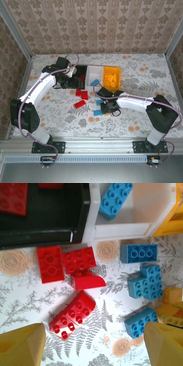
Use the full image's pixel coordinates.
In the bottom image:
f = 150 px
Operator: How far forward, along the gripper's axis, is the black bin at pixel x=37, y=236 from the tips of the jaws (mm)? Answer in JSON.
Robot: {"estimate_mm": 109}
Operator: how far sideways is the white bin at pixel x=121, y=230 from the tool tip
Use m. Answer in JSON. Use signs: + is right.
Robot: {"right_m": 0.040}
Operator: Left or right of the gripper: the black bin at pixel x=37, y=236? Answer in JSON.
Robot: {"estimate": "left"}
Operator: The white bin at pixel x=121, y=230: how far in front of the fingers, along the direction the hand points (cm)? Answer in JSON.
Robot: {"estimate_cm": 15.1}
